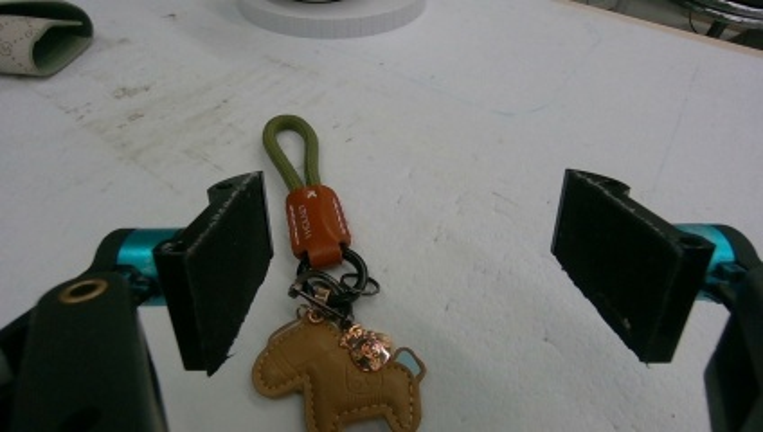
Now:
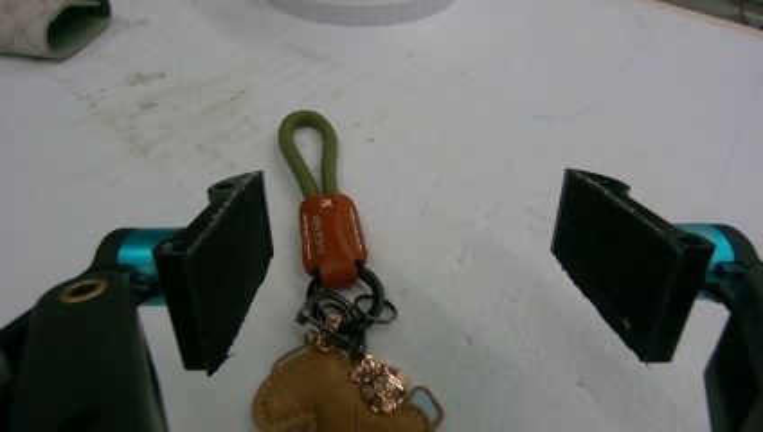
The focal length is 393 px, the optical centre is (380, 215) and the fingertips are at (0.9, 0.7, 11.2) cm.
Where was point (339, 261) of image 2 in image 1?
[325, 244]
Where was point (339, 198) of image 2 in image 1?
[322, 189]
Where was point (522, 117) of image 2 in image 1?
[487, 114]
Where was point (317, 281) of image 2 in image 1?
[306, 263]
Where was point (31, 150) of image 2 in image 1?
[22, 161]
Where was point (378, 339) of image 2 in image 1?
[364, 311]
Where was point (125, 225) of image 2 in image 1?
[123, 226]
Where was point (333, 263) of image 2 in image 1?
[320, 246]
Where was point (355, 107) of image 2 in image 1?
[333, 110]
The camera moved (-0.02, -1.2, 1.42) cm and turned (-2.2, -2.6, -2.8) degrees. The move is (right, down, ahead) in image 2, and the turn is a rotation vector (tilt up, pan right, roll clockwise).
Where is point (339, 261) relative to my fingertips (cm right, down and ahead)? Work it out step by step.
Same point in image 1: (325, 244)
Lens distortion: small
Corrected for the turn = (325, 244) rotated by (2.2, 2.6, 2.8) degrees = (342, 226)
Disparity in y = 226 - 261 = -35 px
Pixels from centre = 226 - 215 = 11 px
Depth = (focal length * move down - pixels from centre * move ahead) / disparity = (393 * (-1.2) - 11 * 1.42) / (-35) = (-471.6 - 15.62) / (-35) = -487.22 / (-35) = 13.9 cm
Right of the camera = (x - centre x) * depth / focal length = (339 - 380) * 13.9 / 393 = -1.5 cm
Down from the camera = (y - centre y) * depth / focal length = (261 - 215) * 13.9 / 393 = 1.6 cm
From the fingertips = (right, down, depth) - fingertips = (-1.5, 1.6, 13.9) - (0.9, 0.7, 11.2) = (-2.4, 0.9, 2.7) cm
Between the fingers? no
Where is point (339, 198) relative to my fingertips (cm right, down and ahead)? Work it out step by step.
Same point in image 1: (322, 189)
Lens distortion: small
Corrected for the turn = (322, 189) rotated by (2.2, 2.6, 2.8) degrees = (342, 172)
Disparity in y = 172 - 198 = -26 px
Pixels from centre = 172 - 215 = -43 px
Depth = (focal length * move down - pixels from centre * move ahead) / disparity = (393 * (-1.2) - (-43) * 1.42) / (-26) = (-471.6 - (-61.06)) / (-26) = -410.54 / (-26) = 15.8 cm
Right of the camera = (x - centre x) * depth / focal length = (339 - 380) * 15.8 / 393 = -1.6 cm
Down from the camera = (y - centre y) * depth / focal length = (198 - 215) * 15.8 / 393 = -0.7 cm
From the fingertips = (right, down, depth) - fingertips = (-1.6, -0.7, 15.8) - (0.9, 0.7, 11.2) = (-2.5, -1.4, 4.6) cm
Between the fingers? no
